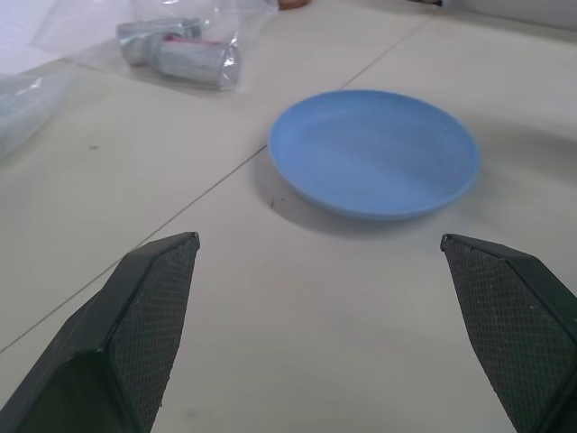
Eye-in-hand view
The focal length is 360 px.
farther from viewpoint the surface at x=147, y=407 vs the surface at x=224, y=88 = surface at x=224, y=88
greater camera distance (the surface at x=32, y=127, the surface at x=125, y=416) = surface at x=32, y=127
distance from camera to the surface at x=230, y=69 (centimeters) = 45.0
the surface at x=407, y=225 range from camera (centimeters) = 28.7
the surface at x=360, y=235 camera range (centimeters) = 28.2
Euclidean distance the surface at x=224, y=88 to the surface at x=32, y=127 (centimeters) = 22.9
